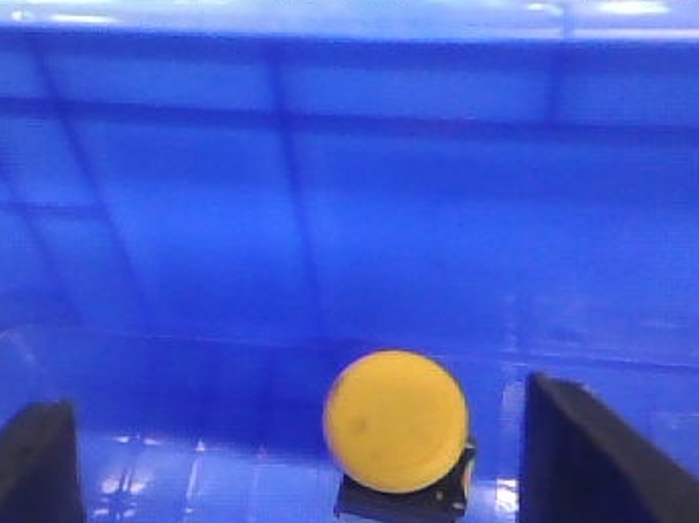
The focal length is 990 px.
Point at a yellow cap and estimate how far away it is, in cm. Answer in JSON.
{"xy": [394, 408], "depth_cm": 26.7}
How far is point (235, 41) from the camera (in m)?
0.25
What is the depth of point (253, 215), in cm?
30.4
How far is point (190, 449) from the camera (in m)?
0.35
